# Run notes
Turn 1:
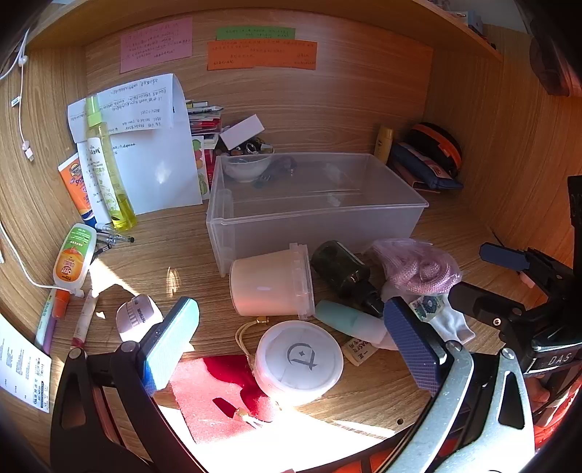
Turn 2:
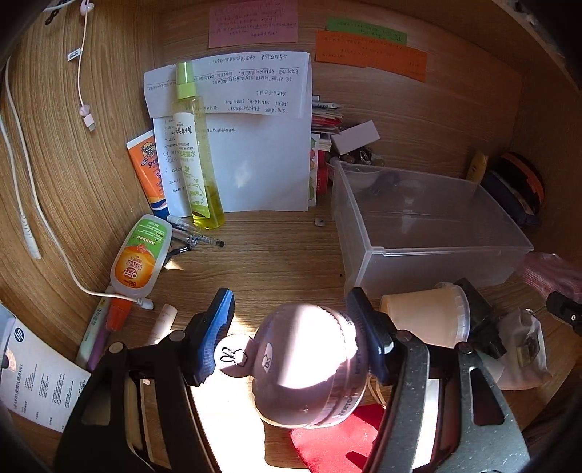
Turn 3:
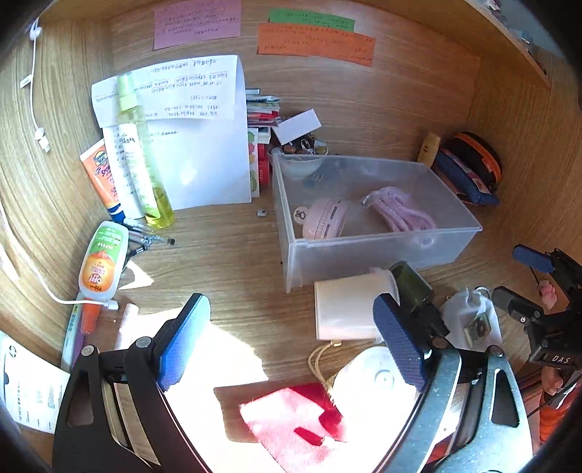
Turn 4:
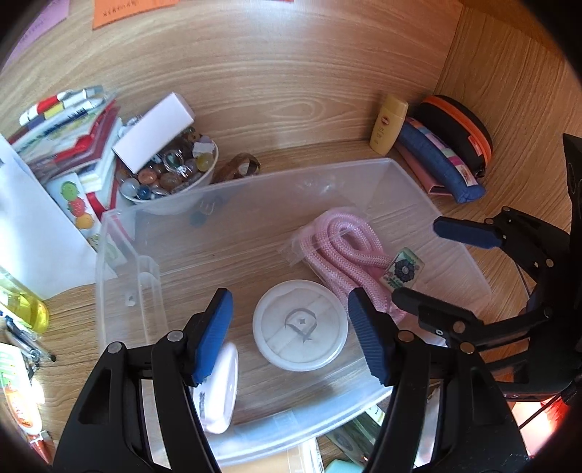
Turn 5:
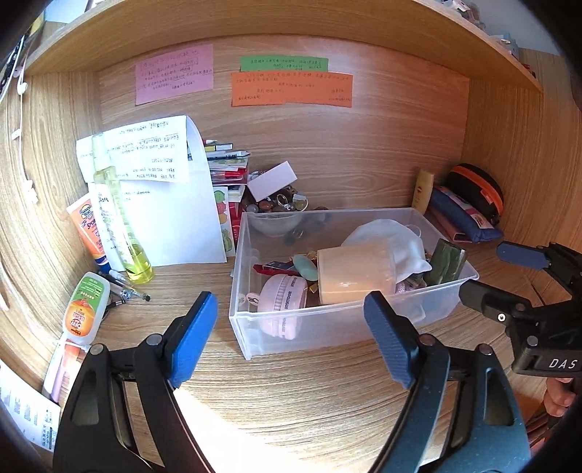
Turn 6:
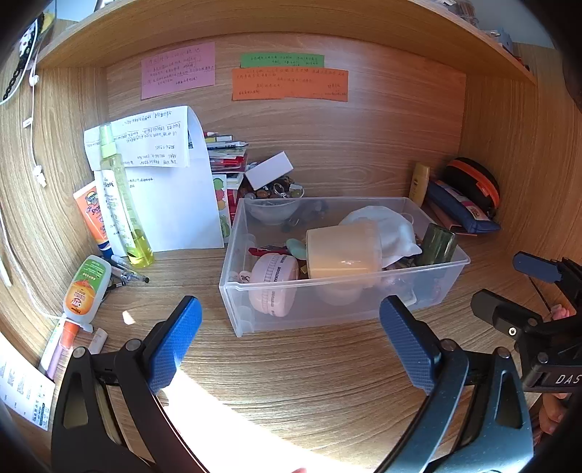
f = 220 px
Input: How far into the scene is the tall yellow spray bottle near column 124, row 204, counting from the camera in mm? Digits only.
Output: 234
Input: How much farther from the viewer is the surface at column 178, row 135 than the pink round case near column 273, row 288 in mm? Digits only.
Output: 26
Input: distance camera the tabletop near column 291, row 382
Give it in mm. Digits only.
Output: 167
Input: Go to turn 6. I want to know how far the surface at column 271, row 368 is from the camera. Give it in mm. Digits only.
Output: 180
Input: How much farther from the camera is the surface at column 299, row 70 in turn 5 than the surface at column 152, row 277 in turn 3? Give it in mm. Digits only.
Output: 71
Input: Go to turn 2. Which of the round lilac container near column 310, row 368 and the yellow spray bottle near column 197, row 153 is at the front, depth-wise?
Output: round lilac container
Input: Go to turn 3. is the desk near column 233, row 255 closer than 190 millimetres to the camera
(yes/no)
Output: no
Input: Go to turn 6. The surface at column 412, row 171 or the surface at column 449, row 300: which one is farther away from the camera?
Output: surface at column 412, row 171
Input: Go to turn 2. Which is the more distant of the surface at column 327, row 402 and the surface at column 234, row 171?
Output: surface at column 234, row 171
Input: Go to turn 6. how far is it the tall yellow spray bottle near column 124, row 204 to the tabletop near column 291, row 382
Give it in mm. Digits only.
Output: 288
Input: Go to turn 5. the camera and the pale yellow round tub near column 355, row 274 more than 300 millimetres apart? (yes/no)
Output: no
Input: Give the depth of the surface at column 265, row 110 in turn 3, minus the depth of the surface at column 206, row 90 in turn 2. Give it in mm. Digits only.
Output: 59
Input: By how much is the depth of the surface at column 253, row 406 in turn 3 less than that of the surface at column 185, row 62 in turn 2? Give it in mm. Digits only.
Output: 22
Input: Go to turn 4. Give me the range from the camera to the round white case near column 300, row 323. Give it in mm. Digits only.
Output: 138
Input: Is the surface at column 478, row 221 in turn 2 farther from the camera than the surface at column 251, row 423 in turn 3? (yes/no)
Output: yes
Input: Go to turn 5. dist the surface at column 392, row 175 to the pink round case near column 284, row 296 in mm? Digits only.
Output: 375
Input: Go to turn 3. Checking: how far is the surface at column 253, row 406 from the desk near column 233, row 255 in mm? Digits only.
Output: 170
